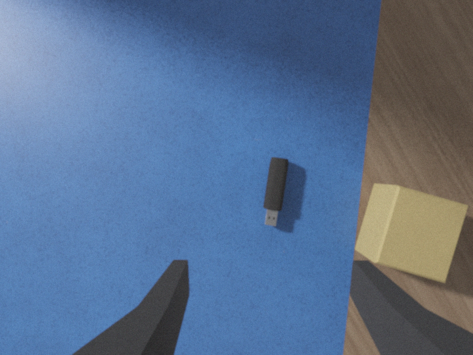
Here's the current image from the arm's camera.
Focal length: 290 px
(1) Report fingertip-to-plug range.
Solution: 0.109 m
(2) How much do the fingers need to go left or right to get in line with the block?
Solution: 0.099 m to the right
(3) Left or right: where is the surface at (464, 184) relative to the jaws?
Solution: right
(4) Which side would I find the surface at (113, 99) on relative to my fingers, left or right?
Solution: left
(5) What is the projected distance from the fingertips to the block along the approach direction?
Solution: 0.079 m
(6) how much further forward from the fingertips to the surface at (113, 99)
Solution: 0.136 m
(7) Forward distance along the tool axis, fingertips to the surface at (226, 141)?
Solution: 0.129 m
